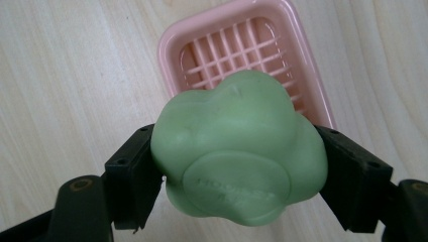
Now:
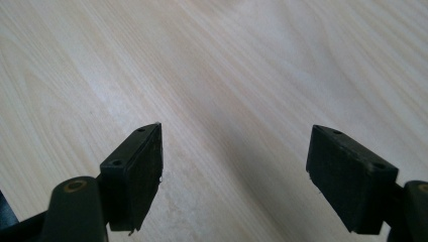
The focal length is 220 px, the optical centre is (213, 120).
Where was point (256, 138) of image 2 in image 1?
out of view
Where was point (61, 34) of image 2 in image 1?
[61, 173]
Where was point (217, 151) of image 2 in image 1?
out of view
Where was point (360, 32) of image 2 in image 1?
out of view
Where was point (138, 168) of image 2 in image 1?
on the gripper
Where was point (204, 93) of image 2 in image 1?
out of view
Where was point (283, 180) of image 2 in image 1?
out of view
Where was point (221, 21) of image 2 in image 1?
[220, 228]
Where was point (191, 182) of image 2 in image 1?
out of view
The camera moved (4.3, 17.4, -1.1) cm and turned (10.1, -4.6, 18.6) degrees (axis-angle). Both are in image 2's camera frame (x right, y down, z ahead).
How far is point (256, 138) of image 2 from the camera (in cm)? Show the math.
Match in image 1: out of view, so can't triangulate
Depth ≈ 15.0 cm
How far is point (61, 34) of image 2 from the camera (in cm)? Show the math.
Match in image 1: (61, 173)
Lens distortion: small
With the camera's turn undone = (61, 173) rotated by (-10.1, 4.6, -18.6) degrees = (106, 258)
Disparity in y = 258 − 34 = 224 px
Pixels from centre = 258 − 120 = 138 px
Depth = (focal length × move down − pixels from centre × move ahead) ÷ disparity = (220 × 17.4 − 138 × (-1.1)) ÷ 224 = (3828 − (-151.8)) ÷ 224 = 3979.8 ÷ 224 = 17.8 cm
